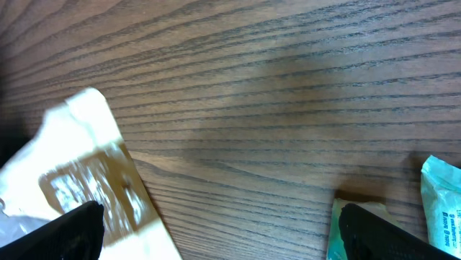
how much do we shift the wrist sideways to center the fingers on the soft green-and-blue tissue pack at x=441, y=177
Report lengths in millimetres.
93 mm to the right

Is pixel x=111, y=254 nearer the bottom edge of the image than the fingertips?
yes

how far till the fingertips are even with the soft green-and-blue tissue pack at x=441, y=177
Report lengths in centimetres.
approximately 1.2 cm

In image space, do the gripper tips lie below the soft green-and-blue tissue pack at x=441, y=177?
yes

